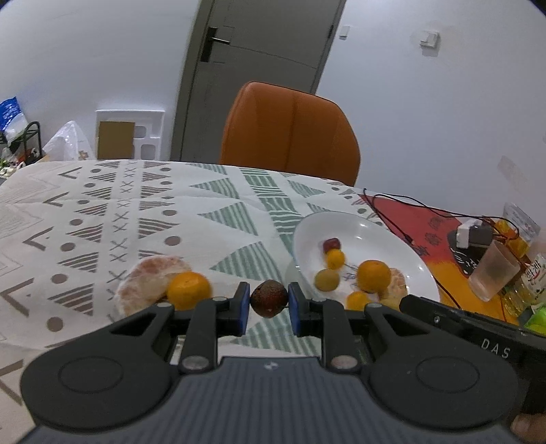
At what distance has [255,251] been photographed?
11.27 inches

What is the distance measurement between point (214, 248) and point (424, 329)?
23.6cm

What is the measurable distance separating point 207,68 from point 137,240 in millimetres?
1432

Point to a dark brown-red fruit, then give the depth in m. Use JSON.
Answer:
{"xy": [269, 298], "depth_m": 0.135}

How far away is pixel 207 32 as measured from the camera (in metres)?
1.128

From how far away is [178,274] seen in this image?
20.9 centimetres

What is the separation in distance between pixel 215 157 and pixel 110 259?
1.532m

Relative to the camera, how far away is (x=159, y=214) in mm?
288

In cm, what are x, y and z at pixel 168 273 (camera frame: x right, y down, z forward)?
(-9.5, 4.2, 22.1)

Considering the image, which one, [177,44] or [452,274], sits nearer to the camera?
[452,274]

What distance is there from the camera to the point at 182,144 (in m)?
1.528

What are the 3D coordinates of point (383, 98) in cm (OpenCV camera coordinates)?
(54.5, -62.8, 102.5)

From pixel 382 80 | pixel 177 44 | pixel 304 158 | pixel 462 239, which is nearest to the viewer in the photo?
pixel 462 239

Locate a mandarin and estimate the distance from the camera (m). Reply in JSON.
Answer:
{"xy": [189, 290], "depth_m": 0.195}

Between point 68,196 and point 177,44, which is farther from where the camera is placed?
point 177,44

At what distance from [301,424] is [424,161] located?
41.53 inches

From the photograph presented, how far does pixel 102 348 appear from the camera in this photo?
2.21 inches

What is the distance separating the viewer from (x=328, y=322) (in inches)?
3.31

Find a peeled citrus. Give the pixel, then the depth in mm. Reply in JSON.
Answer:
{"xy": [146, 287], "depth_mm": 200}

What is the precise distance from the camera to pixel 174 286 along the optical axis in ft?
0.647

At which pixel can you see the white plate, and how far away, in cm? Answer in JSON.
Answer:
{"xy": [393, 239], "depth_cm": 34.8}
